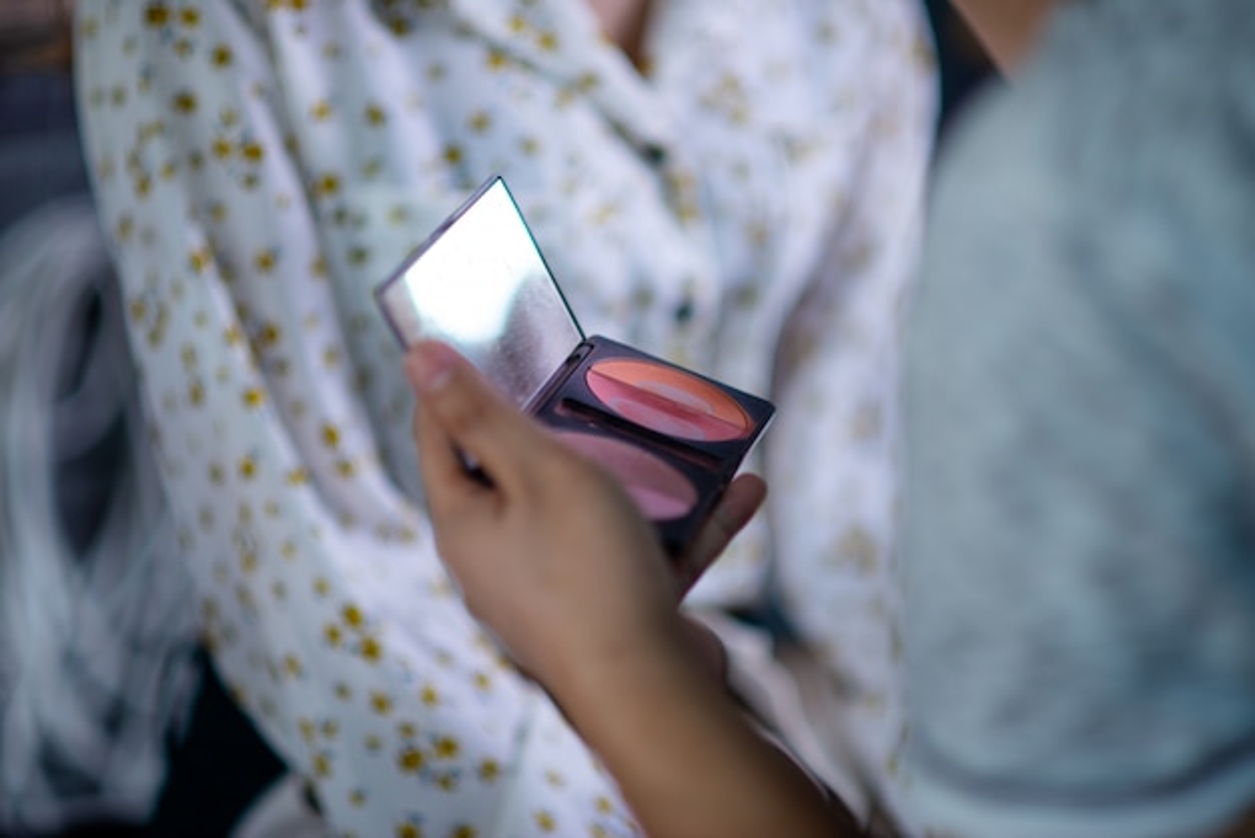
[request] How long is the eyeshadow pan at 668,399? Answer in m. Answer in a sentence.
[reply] The real-world length of the eyeshadow pan at 668,399 comes to approximately 0.05 m.
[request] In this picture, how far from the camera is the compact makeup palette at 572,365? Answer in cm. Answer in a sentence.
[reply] The estimated depth of the compact makeup palette at 572,365 from the camera is 55 cm.
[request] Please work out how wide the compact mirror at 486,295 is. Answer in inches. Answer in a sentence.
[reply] The true width of the compact mirror at 486,295 is 2 in.
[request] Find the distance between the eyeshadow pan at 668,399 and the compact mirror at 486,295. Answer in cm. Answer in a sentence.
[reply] The distance separating the eyeshadow pan at 668,399 and the compact mirror at 486,295 is roughly 7 cm.
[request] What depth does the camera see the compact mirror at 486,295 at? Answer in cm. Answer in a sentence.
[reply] Measured from the camera, the compact mirror at 486,295 is 53 cm away.
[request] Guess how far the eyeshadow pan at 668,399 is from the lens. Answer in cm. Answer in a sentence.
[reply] The eyeshadow pan at 668,399 sits 55 cm from the camera.
